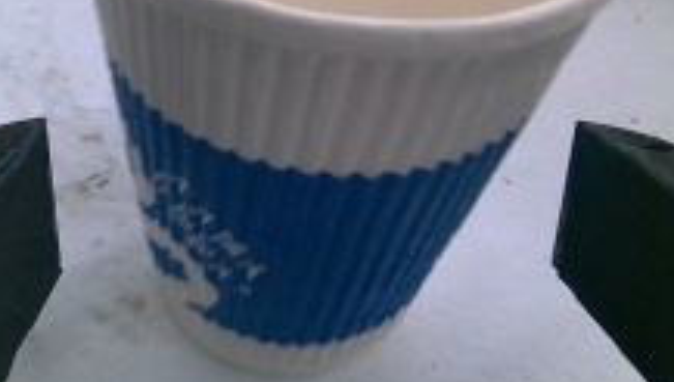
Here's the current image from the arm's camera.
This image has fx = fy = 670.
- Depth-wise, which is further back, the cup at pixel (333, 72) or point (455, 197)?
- That would be point (455, 197).
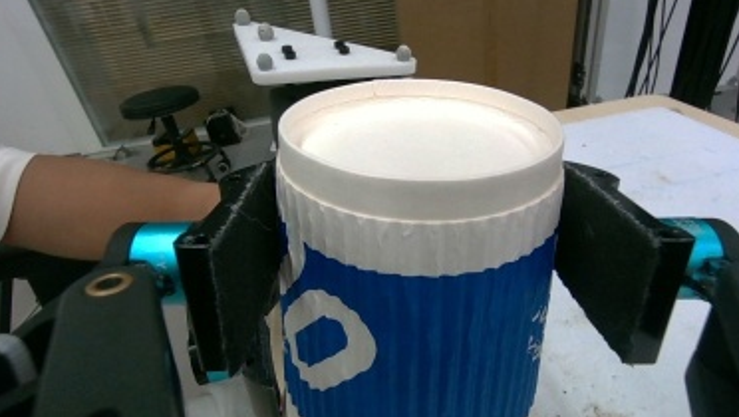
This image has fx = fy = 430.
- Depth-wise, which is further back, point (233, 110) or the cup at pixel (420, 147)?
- That would be point (233, 110).
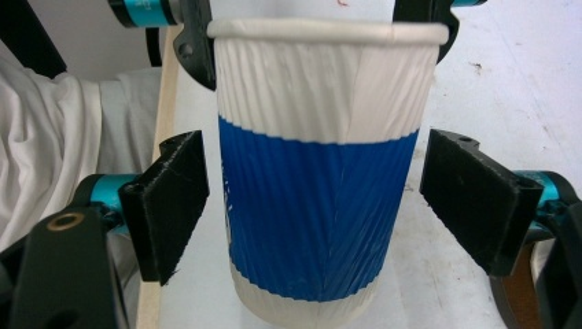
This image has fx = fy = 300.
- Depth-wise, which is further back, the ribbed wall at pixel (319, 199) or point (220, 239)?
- That would be point (220, 239).
